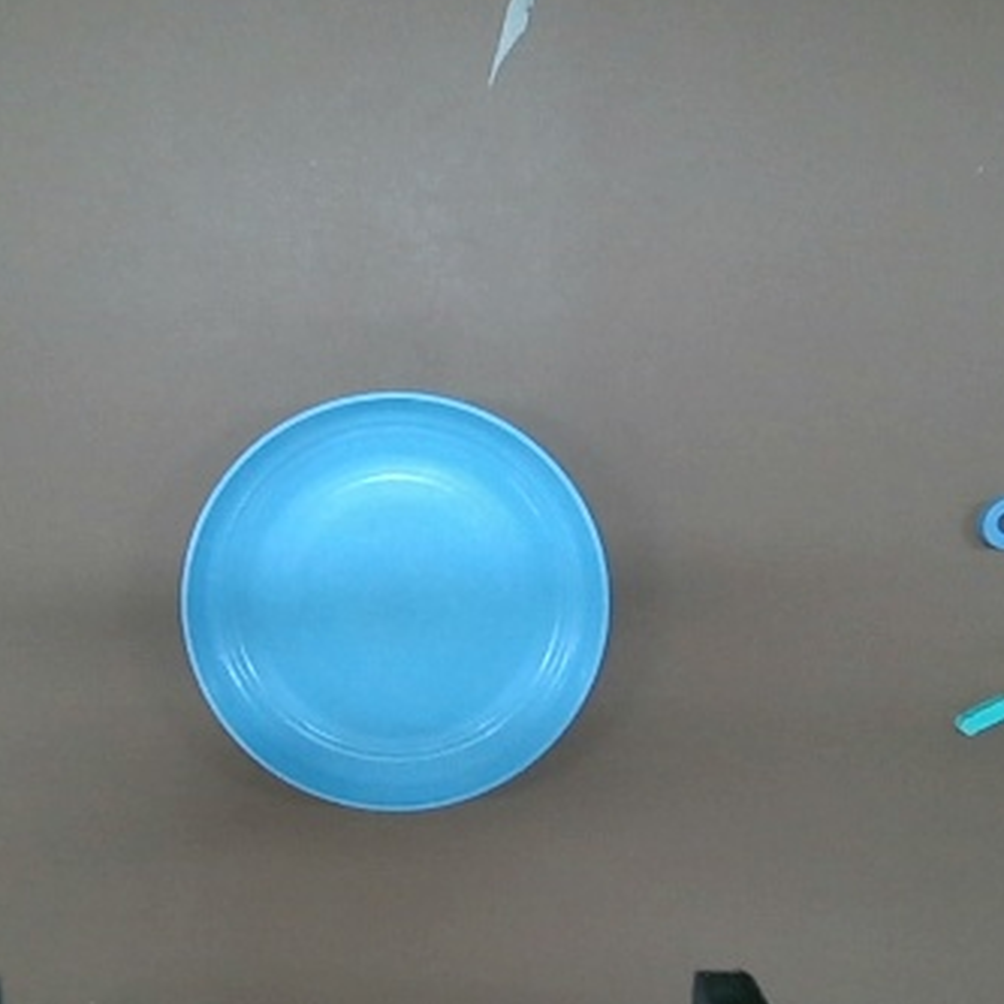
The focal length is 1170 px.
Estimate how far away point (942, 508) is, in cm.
56.6
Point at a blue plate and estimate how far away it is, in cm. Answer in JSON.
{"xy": [399, 604], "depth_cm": 56.0}
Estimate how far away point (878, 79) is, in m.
0.532
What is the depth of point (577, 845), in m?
0.589
